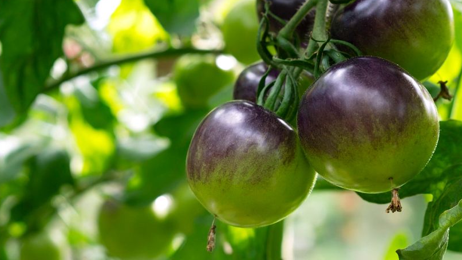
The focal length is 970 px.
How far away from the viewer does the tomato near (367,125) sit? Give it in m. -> Looks like 0.347 m.
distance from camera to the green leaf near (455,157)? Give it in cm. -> Close to 39.6 cm.
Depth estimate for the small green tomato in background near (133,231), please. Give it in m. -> 0.609 m.
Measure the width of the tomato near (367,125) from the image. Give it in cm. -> About 5.1 cm, judging by the image.
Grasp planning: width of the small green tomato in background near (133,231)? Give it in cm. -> 4.8 cm
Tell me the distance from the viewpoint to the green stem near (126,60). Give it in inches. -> The depth is 25.0 in.
